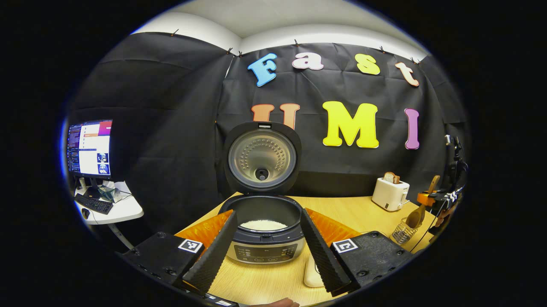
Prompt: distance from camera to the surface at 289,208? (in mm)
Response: 329 mm.

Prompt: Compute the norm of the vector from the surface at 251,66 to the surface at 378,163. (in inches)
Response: 44.5 in.

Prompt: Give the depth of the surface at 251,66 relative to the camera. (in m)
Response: 0.815 m.

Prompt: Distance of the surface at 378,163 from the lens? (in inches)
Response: 22.5 in.

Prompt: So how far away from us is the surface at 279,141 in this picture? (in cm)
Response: 34.3 cm.

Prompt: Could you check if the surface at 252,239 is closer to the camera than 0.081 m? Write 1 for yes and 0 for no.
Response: 0

